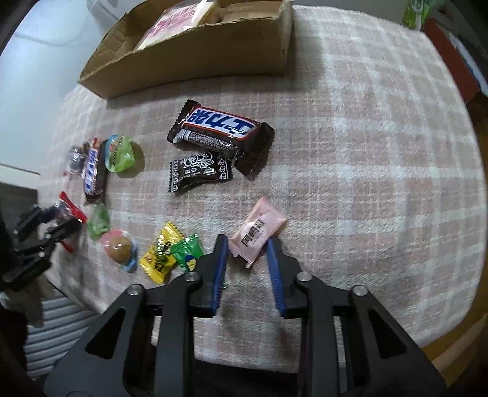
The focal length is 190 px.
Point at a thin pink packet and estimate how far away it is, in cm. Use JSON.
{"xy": [261, 223], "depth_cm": 12.3}
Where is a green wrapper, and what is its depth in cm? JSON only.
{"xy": [187, 250], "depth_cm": 12.9}
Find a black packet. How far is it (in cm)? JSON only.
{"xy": [241, 140], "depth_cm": 11.9}
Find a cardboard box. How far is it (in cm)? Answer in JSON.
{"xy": [249, 46], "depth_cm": 10.7}
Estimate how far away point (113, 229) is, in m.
0.158
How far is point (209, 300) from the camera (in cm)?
6.7
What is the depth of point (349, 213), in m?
0.114
